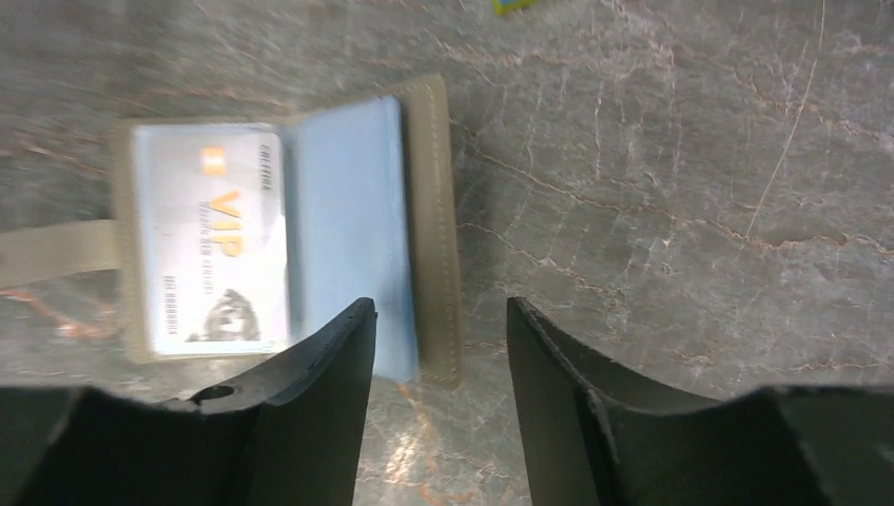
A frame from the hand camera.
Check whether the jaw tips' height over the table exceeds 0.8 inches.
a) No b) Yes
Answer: b)
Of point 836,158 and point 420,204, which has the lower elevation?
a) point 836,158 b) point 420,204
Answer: a)
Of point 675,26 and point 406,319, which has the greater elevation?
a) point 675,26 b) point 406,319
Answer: b)
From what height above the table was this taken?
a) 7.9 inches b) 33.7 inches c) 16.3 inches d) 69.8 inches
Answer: a)
